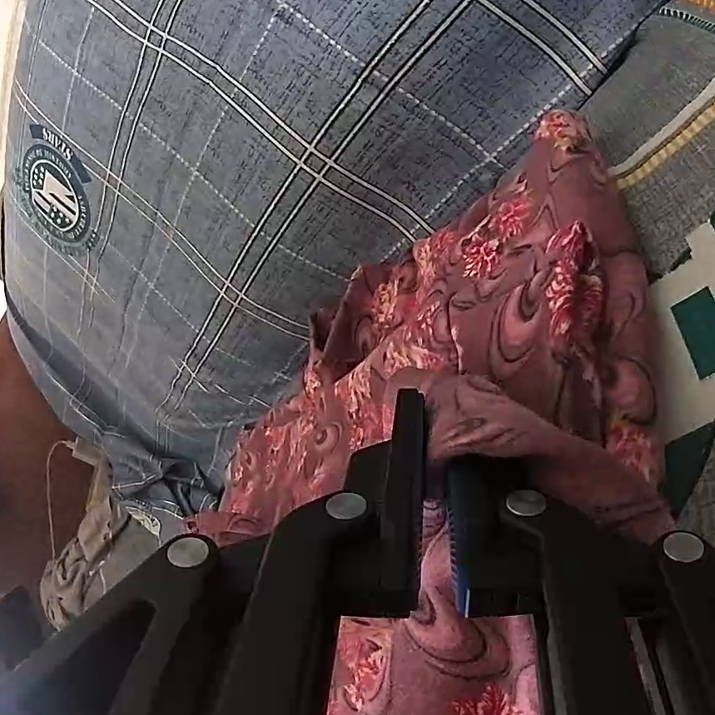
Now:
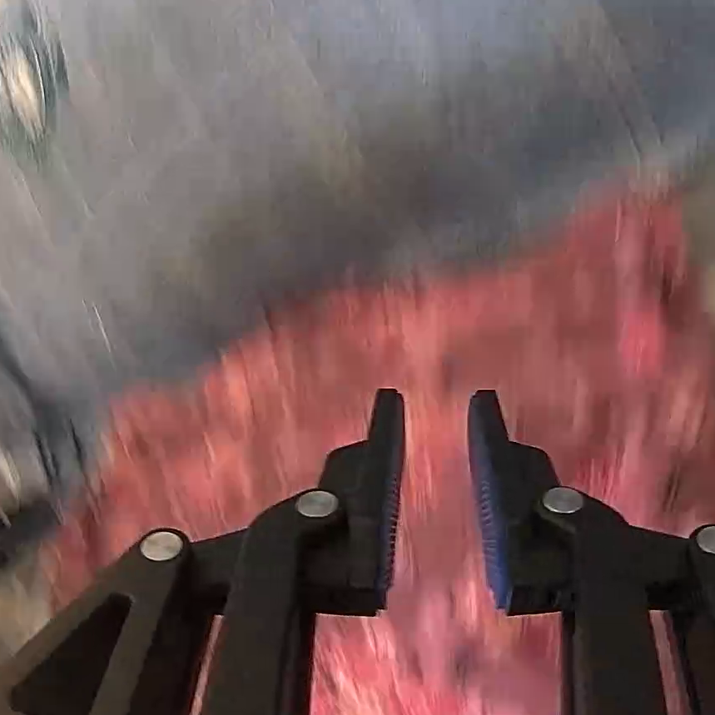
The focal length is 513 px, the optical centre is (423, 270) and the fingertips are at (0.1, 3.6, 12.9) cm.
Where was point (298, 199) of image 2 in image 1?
[299, 215]
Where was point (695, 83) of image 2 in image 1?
out of view
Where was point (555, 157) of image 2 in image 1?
[497, 100]
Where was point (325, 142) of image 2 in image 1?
[299, 159]
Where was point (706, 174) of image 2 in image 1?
[624, 58]
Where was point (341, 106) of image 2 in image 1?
[298, 124]
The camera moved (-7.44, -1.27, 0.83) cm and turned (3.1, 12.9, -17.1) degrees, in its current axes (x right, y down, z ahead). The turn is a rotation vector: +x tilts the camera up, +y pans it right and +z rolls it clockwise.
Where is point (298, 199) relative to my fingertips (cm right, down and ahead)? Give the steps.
Match in image 1: (299, 215)
Lens distortion: small
Corrected for the turn = (299, 215) rotated by (-3.1, -12.9, 17.1) degrees = (190, 185)
Disparity in x = 190 - 298 = -108 px
Pixels from centre = 190 - 423 = -233 px
Depth = (focal length * move right - pixels from centre * move ahead) / disparity = (513 * (-7.44) - (-233) * 0.83) / (-108) = (-3816.72 - (-193.39)) / (-108) = -3623.33 / (-108) = 33.5 cm
Right of the camera ≈ -8.4 cm
Down from the camera ≈ -4.8 cm
From the fingertips = (right, down, depth) - fingertips = (-8.4, -4.8, 33.5) - (0.1, 3.6, 12.9) = (-8.5, -8.4, 20.6) cm
Would the fingertips close on that exact spot? no
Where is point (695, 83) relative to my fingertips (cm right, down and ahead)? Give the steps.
Match in image 1: out of view, so can't triangulate
Depth ≈ 23.9 cm
Right of the camera ≈ 14.9 cm
Down from the camera ≈ -10.2 cm
From the fingertips = (right, down, depth) - fingertips = (14.9, -10.2, 23.9) - (0.1, 3.6, 12.9) = (14.8, -13.8, 11.0) cm
Would the fingertips close on that exact spot? no
